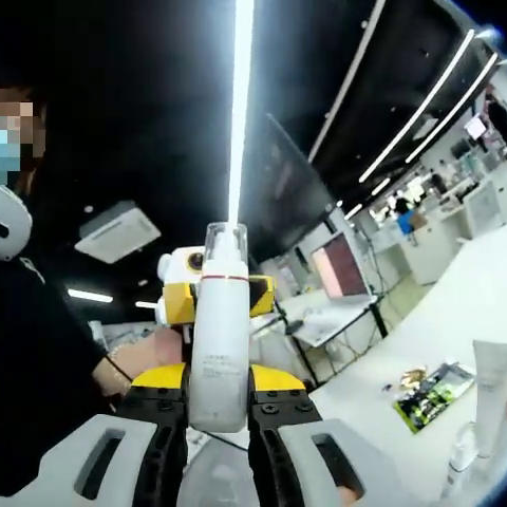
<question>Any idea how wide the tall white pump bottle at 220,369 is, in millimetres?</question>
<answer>~27 mm.</answer>
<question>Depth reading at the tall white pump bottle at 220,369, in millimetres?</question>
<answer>~94 mm.</answer>
